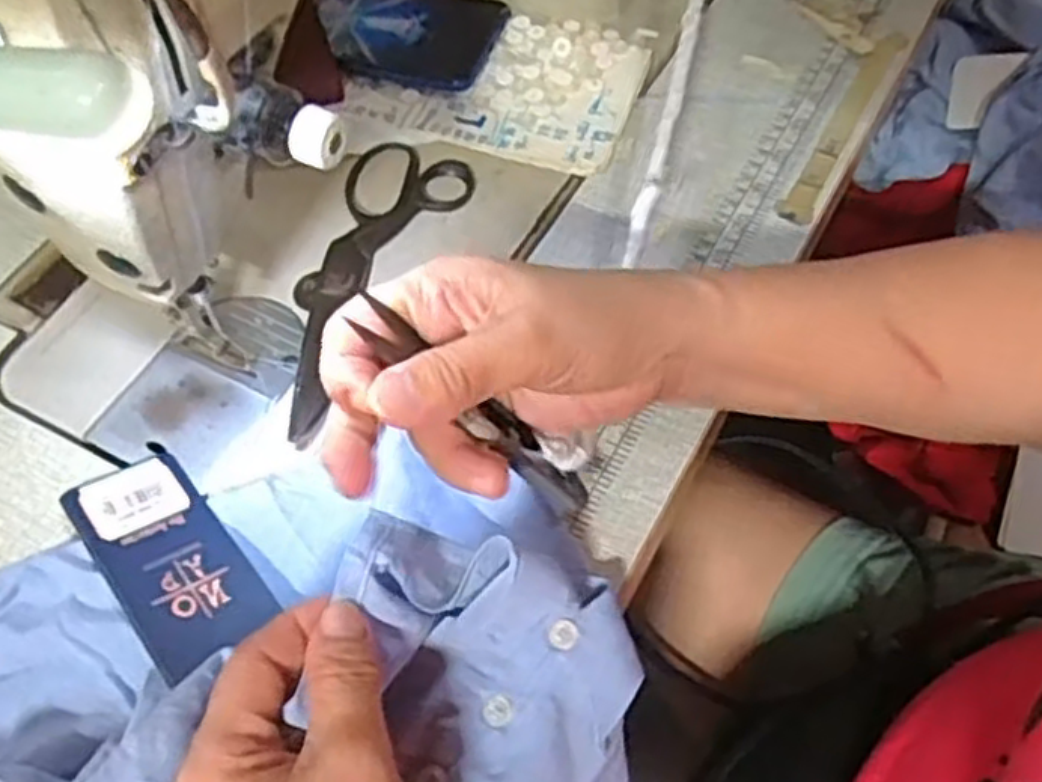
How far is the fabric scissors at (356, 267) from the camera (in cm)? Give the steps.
Opposite edges: (467, 165), (288, 438)
Physical size parallel to the image plane ≈ 15.0 cm
Size in the image = √((467 - 288)² + (438 - 165)²) = 326 px
Focal length ≈ 970 px
Depth = focal length × physical size / size in the image = 970 × 15.0 / 326 = 44.6 cm
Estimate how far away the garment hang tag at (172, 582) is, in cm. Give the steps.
Opposite edges: (113, 472), (228, 652)
Physical size parallel to the image plane ≈ 8.2 cm
Size in the image = √((228 - 113)² + (652 - 472)²) = 214 px
Depth = focal length × physical size / size in the image = 970 × 8.2 / 214 = 37.2 cm
